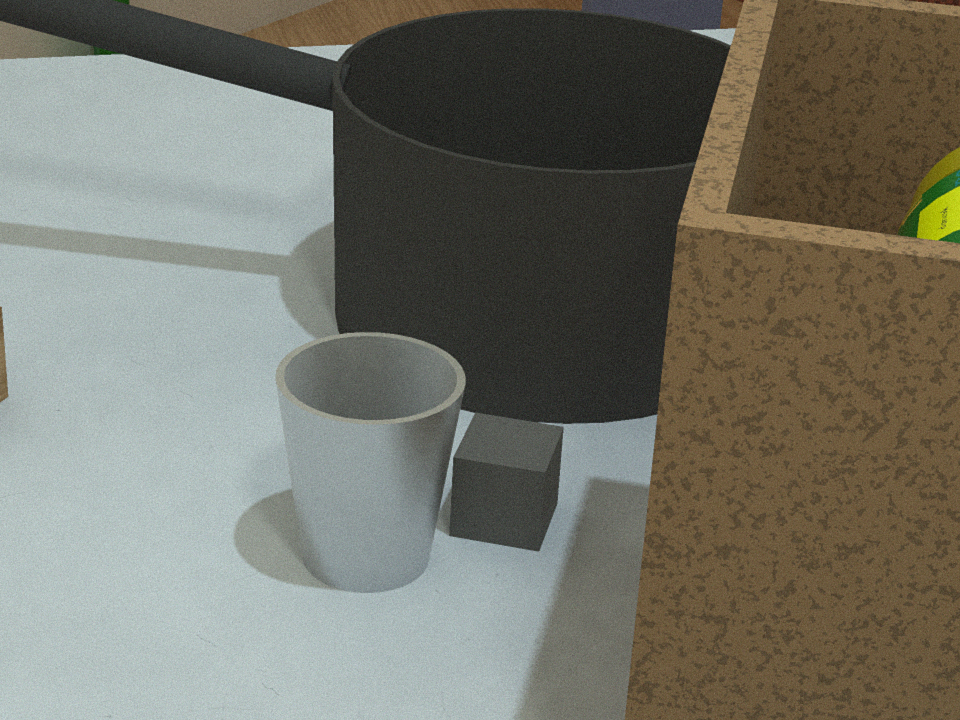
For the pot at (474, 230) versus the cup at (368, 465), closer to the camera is the cup.
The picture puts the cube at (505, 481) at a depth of 73.4 cm.
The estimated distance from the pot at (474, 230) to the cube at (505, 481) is 11.4 cm.
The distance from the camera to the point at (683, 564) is 52.3 cm.
